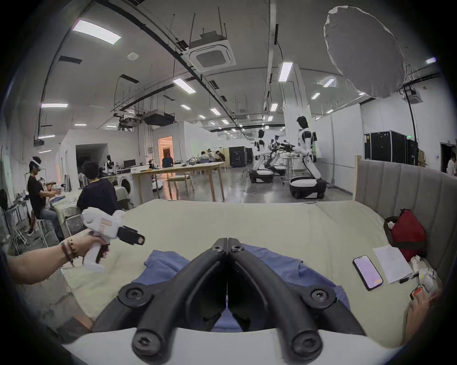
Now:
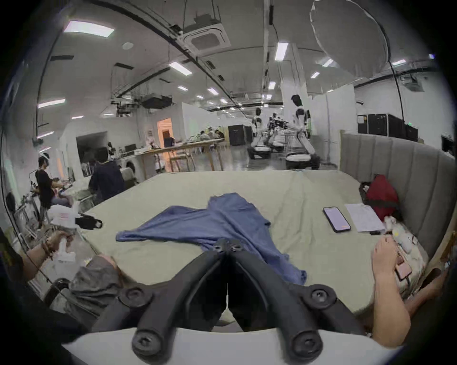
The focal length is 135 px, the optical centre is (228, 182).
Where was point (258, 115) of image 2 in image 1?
[260, 137]
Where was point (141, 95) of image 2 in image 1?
[143, 110]
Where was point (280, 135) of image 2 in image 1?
[283, 157]
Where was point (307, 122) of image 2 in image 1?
[313, 145]
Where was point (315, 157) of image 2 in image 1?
[321, 182]
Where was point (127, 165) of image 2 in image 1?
[122, 182]
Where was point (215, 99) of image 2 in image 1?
[217, 120]
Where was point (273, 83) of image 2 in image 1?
[275, 105]
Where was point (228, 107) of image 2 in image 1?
[230, 128]
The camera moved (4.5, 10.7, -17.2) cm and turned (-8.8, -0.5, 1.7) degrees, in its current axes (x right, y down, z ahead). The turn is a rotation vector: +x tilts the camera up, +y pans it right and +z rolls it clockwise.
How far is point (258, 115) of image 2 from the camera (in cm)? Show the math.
Match in image 1: (260, 137)
Lens distortion: too large to triangulate
Estimated depth ≈ 359.7 cm
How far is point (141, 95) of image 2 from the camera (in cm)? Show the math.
Match in image 1: (143, 110)
Lens distortion: too large to triangulate
Estimated depth ≈ 556.8 cm
